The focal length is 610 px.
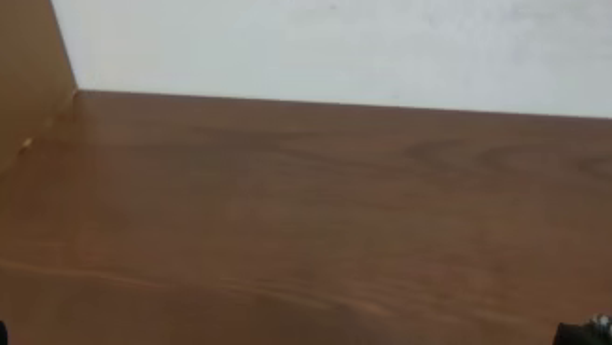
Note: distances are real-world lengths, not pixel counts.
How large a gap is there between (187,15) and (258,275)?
15.30 inches

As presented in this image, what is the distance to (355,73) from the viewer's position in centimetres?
82.8

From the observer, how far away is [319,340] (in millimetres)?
567

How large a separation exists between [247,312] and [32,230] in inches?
11.35

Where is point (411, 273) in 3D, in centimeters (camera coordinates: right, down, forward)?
(10.5, 10.1, 62.1)

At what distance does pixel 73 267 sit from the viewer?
0.650 metres

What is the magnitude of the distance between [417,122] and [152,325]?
435mm

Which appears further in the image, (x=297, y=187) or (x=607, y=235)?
(x=297, y=187)

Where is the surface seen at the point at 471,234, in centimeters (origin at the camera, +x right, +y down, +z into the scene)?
(17.5, 6.5, 65.8)

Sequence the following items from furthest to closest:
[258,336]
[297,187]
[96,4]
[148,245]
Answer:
[96,4] > [297,187] > [148,245] > [258,336]

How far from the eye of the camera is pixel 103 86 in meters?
0.922

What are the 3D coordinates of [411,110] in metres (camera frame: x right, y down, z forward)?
(0.145, -0.086, 0.840)

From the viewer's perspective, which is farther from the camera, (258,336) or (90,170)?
(90,170)

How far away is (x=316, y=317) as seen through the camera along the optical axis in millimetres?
587

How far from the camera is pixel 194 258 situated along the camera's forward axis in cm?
65.2

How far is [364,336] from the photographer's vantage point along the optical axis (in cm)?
56.8

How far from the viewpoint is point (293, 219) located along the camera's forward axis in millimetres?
692

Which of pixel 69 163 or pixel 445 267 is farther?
pixel 69 163

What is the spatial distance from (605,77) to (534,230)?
25.2 cm

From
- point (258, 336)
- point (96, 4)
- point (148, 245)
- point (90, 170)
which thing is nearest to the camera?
point (258, 336)

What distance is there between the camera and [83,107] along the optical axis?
897 millimetres

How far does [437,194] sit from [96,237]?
394 millimetres

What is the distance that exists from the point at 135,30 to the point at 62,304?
411mm
